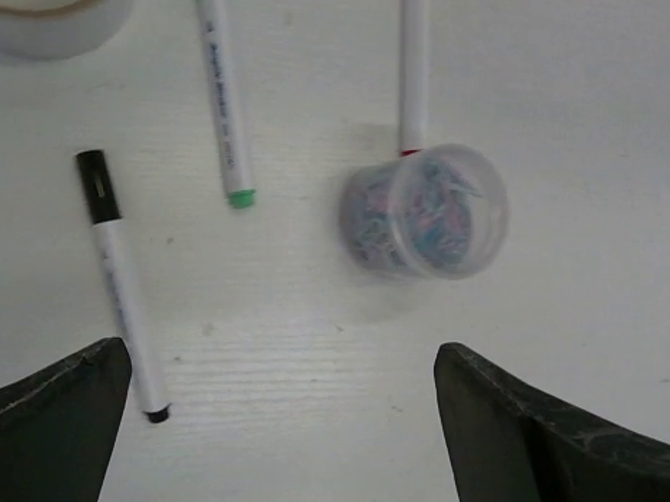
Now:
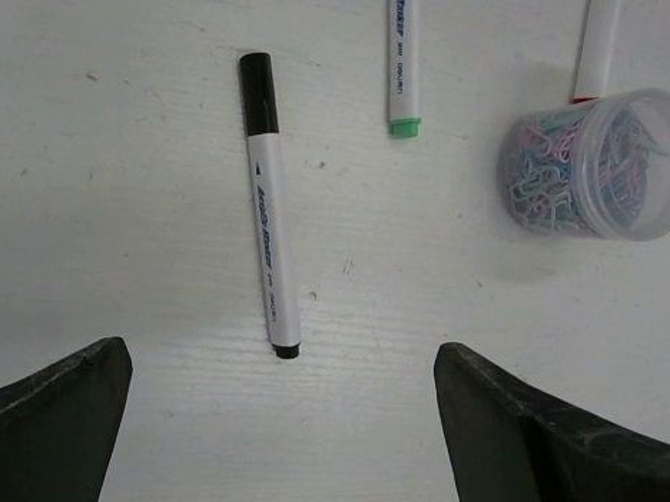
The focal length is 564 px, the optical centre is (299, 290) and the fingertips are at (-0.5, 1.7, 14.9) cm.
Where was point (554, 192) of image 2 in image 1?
[383, 241]
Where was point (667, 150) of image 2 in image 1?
[481, 193]
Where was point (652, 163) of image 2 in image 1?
[472, 204]
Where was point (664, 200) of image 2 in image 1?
[484, 237]
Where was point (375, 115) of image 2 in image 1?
[214, 189]
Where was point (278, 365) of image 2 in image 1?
[153, 428]
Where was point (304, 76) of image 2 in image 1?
[140, 163]
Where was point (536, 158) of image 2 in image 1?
[365, 211]
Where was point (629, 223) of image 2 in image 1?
[458, 260]
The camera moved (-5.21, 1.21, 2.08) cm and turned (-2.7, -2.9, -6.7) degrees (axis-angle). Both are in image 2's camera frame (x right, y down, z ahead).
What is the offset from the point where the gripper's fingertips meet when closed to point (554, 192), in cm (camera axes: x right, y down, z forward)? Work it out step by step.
Match in image 1: (383, 241)
Lens distortion: small
Corrected for the turn = (383, 241) rotated by (2.7, 2.9, 6.7) degrees = (420, 226)
Shift in x = 420 - 554 = -134 px
Pixels from centre = 420 - 299 = 121 px
Depth = (focal length * move right - pixels from centre * move ahead) / shift = (564 * (-5.21) - 121 * 2.08) / (-134) = (-2938.44 - 251.68) / (-134) = -3190.12 / (-134) = 23.8 cm
Right of the camera = (x - centre x) * depth / focal length = (554 - 299) * 23.8 / 564 = 10.8 cm
Down from the camera = (y - centre y) * depth / focal length = (192 - 290) * 23.8 / 564 = -4.1 cm
From the fingertips = (right, down, depth) - fingertips = (10.8, -4.1, 23.8) - (-0.5, 1.7, 14.9) = (11.3, -5.8, 8.9) cm
Between the fingers? no
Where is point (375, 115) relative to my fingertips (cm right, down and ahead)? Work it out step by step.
Match in image 1: (214, 189)
Lens distortion: small
Corrected for the turn = (214, 189) rotated by (2.7, 2.9, 6.7) degrees = (256, 154)
Shift in x = 256 - 375 = -119 px
Pixels from centre = 256 - 299 = -43 px
Depth = (focal length * move right - pixels from centre * move ahead) / shift = (564 * (-5.21) - (-43) * 2.08) / (-119) = (-2938.44 - (-89.44)) / (-119) = -2849 / (-119) = 23.9 cm
Right of the camera = (x - centre x) * depth / focal length = (375 - 299) * 23.9 / 564 = 3.2 cm
Down from the camera = (y - centre y) * depth / focal length = (115 - 290) * 23.9 / 564 = -7.4 cm
From the fingertips = (right, down, depth) - fingertips = (3.2, -7.4, 23.9) - (-0.5, 1.7, 14.9) = (3.7, -9.1, 9.0) cm
Between the fingers? no
